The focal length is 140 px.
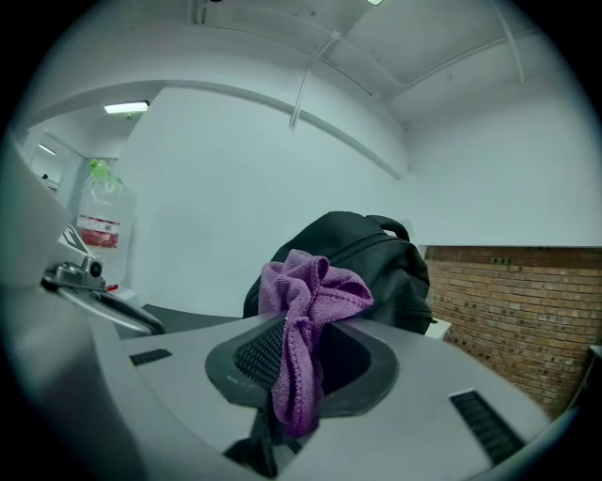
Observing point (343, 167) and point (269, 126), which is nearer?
point (269, 126)

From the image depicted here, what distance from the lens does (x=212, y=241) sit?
639 millimetres

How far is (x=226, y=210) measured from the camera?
668 mm

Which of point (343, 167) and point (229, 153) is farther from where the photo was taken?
point (343, 167)

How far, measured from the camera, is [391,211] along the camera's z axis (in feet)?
4.15

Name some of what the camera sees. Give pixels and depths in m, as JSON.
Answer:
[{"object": "cloth", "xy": [306, 309], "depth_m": 0.094}, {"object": "backpack", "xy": [368, 259], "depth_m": 0.134}]

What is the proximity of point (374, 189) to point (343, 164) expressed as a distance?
1.254 ft

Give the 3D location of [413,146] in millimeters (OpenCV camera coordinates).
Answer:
(1365, -1209, 1313)

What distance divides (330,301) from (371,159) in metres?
1.46

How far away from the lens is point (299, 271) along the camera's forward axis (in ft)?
0.35

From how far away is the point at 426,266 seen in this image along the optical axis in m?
0.22

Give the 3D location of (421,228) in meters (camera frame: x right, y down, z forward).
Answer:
(1.184, -0.139, 1.190)

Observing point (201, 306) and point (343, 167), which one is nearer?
point (201, 306)

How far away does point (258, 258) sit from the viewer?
74.7 cm

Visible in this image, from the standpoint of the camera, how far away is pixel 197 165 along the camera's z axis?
0.59 metres

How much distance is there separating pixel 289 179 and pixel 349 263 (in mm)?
802

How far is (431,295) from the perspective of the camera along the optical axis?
1.10 meters

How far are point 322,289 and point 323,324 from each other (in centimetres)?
2.4
